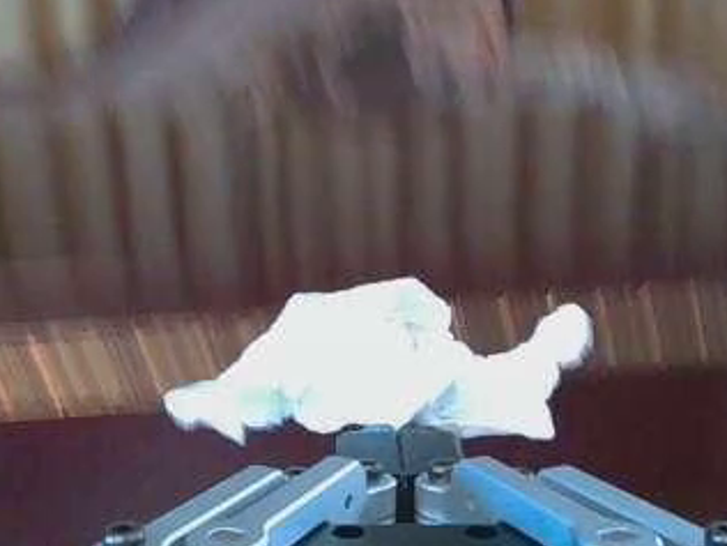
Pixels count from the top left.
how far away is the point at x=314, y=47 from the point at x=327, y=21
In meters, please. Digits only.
0.05

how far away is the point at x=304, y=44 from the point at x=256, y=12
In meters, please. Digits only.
0.24

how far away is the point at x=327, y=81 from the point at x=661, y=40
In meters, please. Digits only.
1.33

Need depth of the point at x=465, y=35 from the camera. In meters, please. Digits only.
1.68

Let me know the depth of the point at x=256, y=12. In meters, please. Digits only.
1.83

